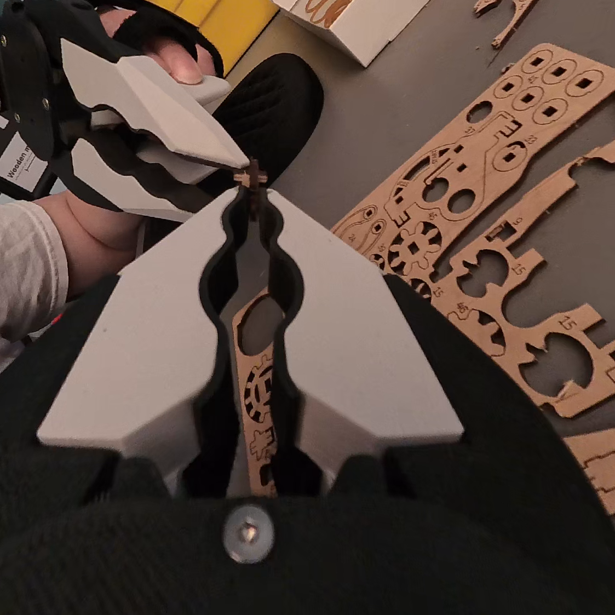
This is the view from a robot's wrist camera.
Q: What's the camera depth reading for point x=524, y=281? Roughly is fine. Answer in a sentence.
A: I'd say 0.14m.
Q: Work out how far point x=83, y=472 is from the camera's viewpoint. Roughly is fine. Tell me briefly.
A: Depth: 0.06m.
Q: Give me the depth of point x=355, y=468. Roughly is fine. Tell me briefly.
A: Approximately 0.07m.
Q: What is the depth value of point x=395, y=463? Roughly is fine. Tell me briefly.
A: 0.07m from the camera.
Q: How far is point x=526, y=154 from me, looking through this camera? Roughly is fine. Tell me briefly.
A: Roughly 0.15m.
